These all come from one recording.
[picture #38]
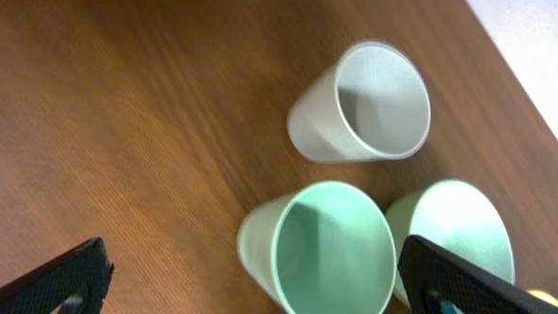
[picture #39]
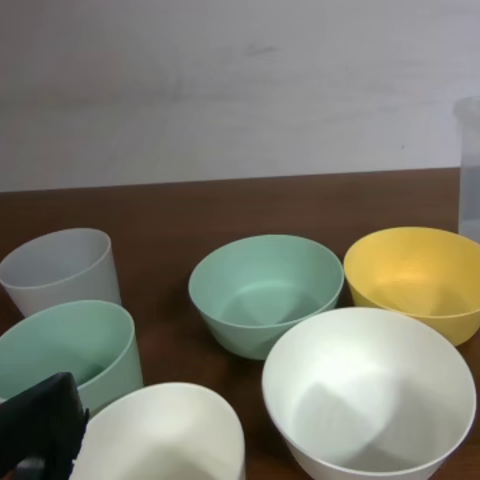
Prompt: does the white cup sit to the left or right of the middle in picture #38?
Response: Right.

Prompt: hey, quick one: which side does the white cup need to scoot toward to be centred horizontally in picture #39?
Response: Right.

